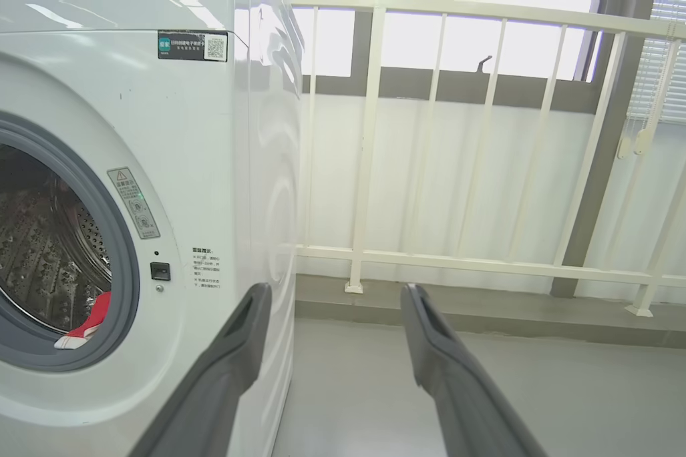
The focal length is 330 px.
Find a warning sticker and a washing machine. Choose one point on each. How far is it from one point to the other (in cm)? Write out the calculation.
Warning sticker: pixel (128, 189), depth ≈ 35.7 cm
Washing machine: pixel (99, 112), depth ≈ 31.9 cm
Gap across the image ≈ 7.2 cm
Depth gap = 35.7 - 31.9 = 3.8 cm
Total distance = √(gap across the image² + depth gap²) = √(7.2² + 3.8²) = 8.1 cm
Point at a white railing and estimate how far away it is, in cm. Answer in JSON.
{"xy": [618, 25], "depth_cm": 96.8}
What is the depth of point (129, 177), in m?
0.354
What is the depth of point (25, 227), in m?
0.631
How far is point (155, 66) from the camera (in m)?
0.304
